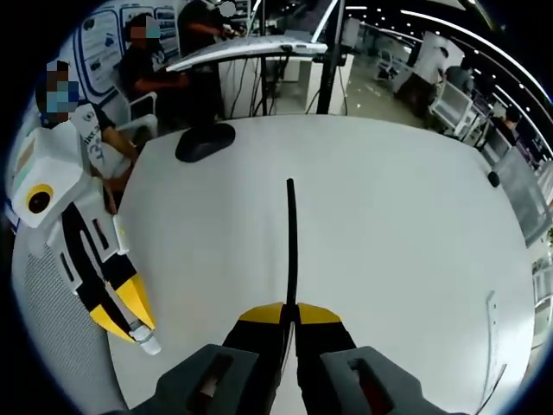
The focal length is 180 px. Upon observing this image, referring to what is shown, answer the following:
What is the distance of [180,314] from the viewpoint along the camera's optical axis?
0.140 metres

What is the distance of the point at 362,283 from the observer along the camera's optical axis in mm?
167

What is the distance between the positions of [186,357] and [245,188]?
0.206m

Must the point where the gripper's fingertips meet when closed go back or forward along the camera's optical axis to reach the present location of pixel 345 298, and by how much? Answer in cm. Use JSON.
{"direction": "forward", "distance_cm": 3.4}

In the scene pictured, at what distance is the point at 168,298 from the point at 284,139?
27.1 centimetres

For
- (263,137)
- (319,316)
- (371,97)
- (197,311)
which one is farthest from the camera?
(371,97)

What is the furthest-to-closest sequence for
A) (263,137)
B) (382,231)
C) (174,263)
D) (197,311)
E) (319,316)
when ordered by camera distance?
(263,137)
(382,231)
(174,263)
(197,311)
(319,316)

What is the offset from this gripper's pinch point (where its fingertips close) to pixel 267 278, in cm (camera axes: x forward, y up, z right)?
(4.2, 0.1, -2.0)

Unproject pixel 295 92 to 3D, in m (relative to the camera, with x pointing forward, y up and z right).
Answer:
(1.861, 1.479, 0.134)

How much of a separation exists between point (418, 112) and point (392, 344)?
3.347 m

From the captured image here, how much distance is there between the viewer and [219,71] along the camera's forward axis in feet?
3.579

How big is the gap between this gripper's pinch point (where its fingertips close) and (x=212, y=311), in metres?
0.080

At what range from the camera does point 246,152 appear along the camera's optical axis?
10.09 inches

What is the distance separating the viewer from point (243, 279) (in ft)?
0.542

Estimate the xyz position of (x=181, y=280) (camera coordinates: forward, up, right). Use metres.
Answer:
(0.159, -0.067, -0.105)

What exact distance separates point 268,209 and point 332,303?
12.2 cm

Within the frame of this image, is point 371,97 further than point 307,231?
Yes

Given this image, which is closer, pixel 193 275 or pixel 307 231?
pixel 193 275

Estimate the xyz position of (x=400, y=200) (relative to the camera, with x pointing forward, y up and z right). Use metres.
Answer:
(0.227, 0.022, 0.169)

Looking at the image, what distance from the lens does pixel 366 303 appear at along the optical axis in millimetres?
156

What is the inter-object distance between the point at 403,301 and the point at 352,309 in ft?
0.215

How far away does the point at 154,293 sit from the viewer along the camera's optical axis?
0.481 ft

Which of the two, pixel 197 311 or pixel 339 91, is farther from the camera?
pixel 339 91

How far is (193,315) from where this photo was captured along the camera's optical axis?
142 millimetres

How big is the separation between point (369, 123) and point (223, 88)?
1.441 metres

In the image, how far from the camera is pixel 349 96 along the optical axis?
2.077m

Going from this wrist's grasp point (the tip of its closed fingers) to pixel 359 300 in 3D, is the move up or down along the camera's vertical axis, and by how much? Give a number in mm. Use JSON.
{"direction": "down", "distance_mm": 23}
